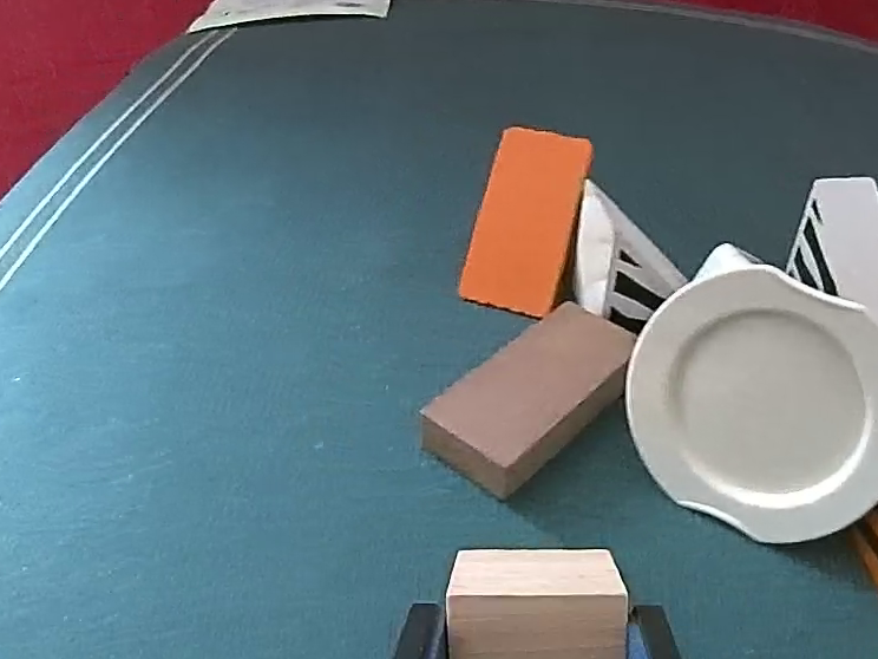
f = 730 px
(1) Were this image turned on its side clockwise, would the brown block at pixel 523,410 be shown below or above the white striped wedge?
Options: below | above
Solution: above
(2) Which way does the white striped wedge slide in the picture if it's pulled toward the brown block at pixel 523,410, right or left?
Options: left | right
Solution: left
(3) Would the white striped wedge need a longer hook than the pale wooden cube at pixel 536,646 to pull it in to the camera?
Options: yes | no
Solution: yes
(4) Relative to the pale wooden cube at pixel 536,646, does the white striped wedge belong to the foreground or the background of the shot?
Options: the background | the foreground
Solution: the background
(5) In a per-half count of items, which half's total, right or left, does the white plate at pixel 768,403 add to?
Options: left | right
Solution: right
